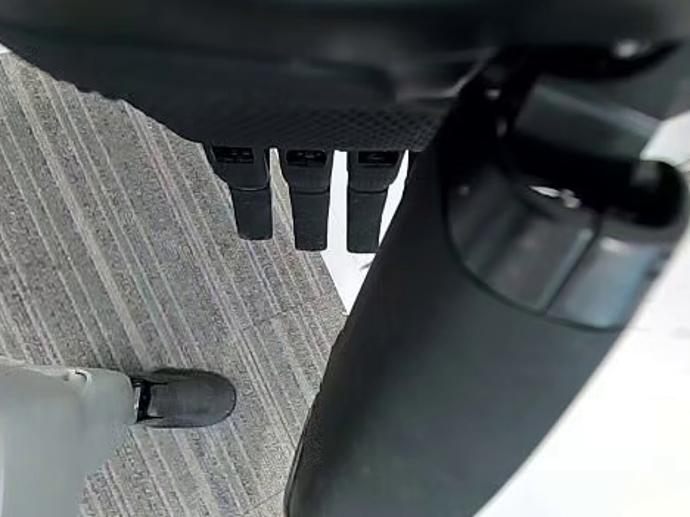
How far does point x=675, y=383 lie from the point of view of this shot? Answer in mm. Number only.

257

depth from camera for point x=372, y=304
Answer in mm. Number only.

49

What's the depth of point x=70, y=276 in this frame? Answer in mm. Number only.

535

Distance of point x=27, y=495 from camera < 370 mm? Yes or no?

yes

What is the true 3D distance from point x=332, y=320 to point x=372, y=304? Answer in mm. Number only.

599

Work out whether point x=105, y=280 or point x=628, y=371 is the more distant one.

point x=105, y=280

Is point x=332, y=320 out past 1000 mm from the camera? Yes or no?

no

